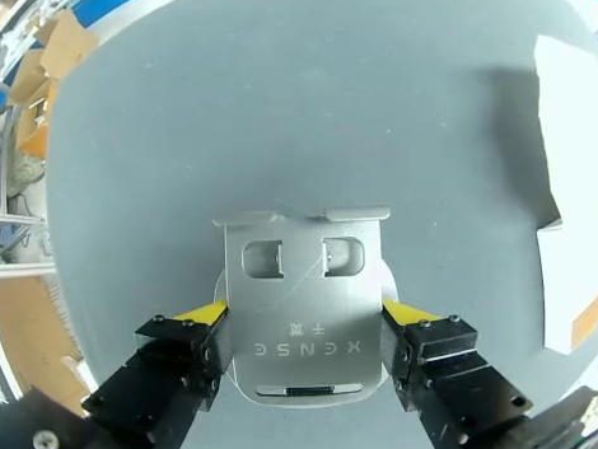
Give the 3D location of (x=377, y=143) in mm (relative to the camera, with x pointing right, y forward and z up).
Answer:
(65, 209, 67)

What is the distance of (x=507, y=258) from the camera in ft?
0.646

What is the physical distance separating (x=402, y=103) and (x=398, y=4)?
0.487 ft

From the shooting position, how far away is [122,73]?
0.226 m

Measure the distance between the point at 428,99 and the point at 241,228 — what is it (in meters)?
0.211

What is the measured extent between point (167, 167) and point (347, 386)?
21.7 centimetres

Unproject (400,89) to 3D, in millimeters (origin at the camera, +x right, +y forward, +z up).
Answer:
(92, 210, 122)

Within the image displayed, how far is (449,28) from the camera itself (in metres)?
0.212

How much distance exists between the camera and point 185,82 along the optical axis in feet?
0.722

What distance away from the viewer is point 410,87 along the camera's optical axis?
0.689 ft

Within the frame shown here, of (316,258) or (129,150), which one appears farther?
(129,150)

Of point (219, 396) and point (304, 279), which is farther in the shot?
point (219, 396)

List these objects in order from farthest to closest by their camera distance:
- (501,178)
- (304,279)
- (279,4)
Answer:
(279,4), (501,178), (304,279)

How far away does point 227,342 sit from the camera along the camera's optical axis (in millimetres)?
98

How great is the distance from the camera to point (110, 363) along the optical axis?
209mm

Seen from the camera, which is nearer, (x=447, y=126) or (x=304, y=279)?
(x=304, y=279)

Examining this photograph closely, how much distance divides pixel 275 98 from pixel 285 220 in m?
0.154

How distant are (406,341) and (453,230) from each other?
16.2cm

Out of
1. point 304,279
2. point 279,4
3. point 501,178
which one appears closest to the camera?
point 304,279

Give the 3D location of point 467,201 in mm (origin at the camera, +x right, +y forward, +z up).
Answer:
(148, 202, 18)

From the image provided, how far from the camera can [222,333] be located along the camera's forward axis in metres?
0.094

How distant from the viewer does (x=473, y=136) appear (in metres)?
0.205

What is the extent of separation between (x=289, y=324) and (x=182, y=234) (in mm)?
148
